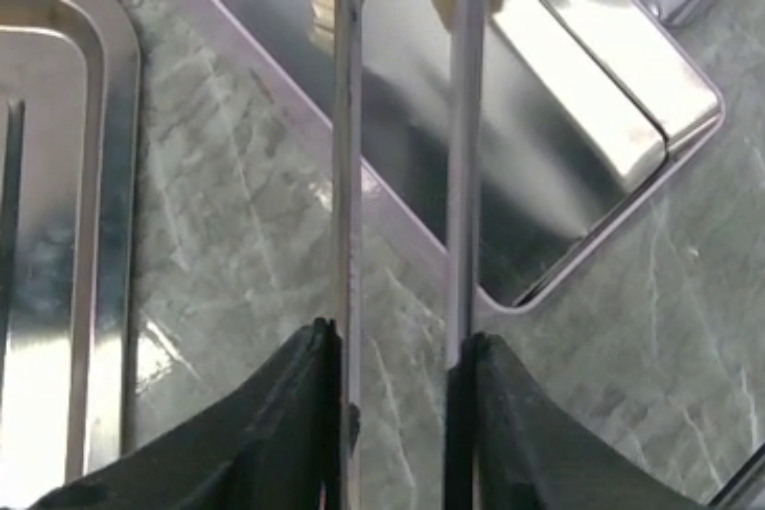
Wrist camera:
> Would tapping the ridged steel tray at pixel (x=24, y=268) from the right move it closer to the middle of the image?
no
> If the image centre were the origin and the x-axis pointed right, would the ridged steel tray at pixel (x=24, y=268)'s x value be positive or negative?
negative
